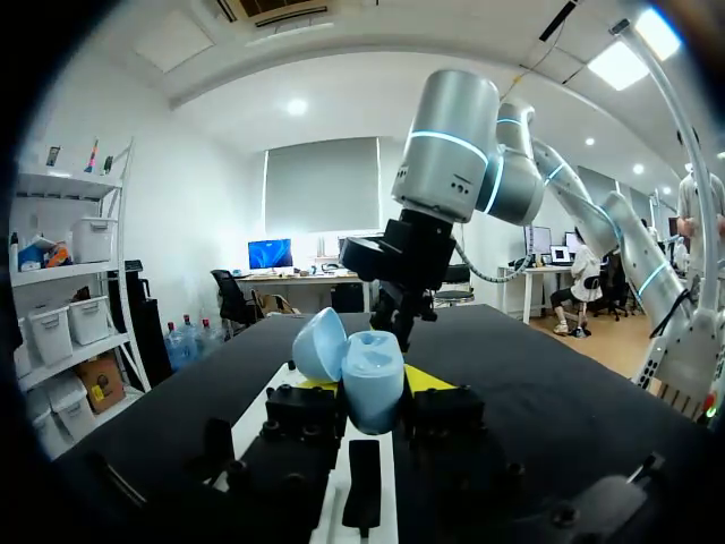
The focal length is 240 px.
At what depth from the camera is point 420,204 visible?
0.743ft

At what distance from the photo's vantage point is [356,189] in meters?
2.741

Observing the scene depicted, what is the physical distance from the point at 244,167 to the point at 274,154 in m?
0.465

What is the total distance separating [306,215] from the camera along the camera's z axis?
2792 mm

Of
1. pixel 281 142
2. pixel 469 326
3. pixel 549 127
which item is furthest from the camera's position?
pixel 281 142

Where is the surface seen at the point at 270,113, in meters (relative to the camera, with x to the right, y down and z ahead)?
(-1.085, -1.704, 1.898)

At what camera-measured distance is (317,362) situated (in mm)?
102

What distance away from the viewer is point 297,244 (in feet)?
9.283

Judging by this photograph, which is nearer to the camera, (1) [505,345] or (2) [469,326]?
(1) [505,345]

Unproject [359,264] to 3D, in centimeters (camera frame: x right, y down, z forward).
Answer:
(-1.4, -1.2, 23.5)

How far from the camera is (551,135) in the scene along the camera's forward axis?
6.320ft

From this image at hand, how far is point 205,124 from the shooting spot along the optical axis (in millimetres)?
1692

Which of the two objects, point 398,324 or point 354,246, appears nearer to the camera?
point 354,246

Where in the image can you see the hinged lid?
(320, 343)

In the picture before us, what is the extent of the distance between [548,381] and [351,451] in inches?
10.63

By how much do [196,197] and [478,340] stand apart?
8.868 ft

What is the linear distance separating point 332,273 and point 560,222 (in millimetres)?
3079

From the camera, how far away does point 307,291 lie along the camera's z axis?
8.283ft
